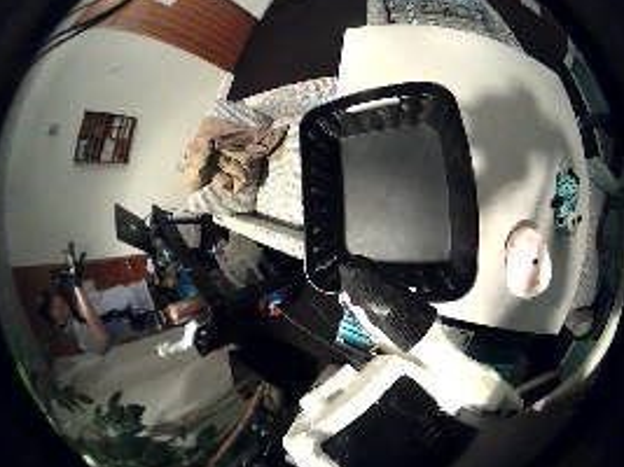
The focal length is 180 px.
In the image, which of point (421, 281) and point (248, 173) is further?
point (248, 173)

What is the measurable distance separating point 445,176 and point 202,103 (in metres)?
2.769

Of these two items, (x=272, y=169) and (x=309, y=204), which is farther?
(x=272, y=169)

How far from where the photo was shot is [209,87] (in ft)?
5.574

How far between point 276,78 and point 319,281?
2.199 m

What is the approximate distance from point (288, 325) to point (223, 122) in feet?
5.074

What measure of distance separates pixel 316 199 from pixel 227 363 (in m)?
2.346

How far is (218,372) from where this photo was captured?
153.4 centimetres

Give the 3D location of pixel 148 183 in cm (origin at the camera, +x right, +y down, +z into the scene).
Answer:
(-200.3, -60.0, 159.7)

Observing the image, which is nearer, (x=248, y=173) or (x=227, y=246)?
(x=248, y=173)

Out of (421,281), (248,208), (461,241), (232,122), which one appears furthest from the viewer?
(248,208)

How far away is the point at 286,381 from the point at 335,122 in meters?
1.602

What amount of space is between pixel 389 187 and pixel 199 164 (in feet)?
2.556

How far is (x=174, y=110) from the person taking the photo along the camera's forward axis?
1489 millimetres

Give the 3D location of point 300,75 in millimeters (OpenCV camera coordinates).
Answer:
(-109, -1577, 1373)

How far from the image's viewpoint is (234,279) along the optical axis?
123.9 centimetres

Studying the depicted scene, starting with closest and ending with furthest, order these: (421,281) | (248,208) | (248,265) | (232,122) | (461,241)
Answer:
(461,241) < (421,281) < (232,122) < (248,208) < (248,265)

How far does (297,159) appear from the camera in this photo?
88.1 cm

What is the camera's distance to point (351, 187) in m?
0.412

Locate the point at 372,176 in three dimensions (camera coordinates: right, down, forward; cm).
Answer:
(14.1, -13.2, 38.5)

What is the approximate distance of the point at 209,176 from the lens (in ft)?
2.505

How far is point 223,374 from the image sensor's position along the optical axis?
1534 mm

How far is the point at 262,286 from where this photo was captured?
2.875 feet
